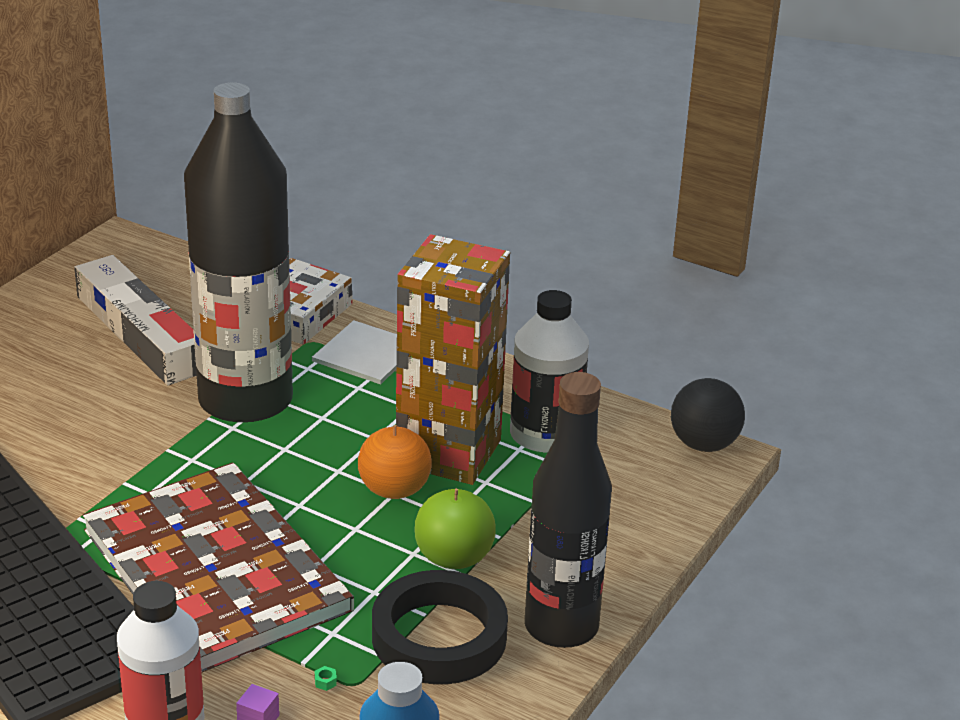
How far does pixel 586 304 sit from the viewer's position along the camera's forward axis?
3490 millimetres

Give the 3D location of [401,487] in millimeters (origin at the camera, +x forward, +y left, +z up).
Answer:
(1545, 67, -108)

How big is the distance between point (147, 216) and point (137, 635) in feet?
8.27

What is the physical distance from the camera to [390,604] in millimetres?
1424

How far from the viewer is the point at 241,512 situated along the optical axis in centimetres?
152.5

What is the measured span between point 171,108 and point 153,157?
242 mm

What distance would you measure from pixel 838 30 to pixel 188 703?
3590 mm

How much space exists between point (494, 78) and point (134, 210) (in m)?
1.02

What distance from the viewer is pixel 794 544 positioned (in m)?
2.90

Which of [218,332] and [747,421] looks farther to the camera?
[747,421]

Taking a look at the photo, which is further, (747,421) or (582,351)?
(747,421)

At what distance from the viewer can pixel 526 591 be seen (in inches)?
56.42

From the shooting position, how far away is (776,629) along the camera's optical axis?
8.972ft

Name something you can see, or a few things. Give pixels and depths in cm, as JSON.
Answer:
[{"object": "book", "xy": [221, 561], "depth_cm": 147.2}]

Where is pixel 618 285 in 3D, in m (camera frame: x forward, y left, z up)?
(3.552, -0.270, 0.145)

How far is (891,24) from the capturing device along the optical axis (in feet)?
14.82

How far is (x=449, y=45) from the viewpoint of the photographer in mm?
4476

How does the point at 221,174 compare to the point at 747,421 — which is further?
the point at 747,421
